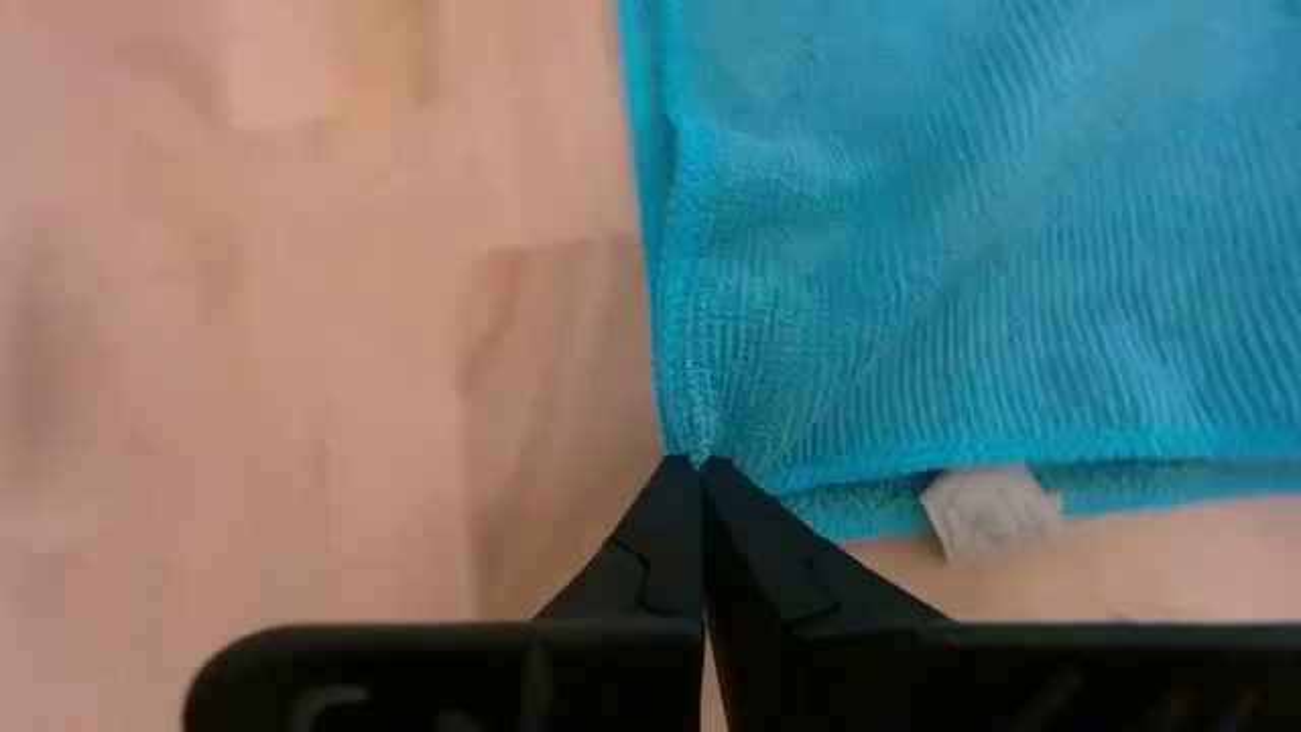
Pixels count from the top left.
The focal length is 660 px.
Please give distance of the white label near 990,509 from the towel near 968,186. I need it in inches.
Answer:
2
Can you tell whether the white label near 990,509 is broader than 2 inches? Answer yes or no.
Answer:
no
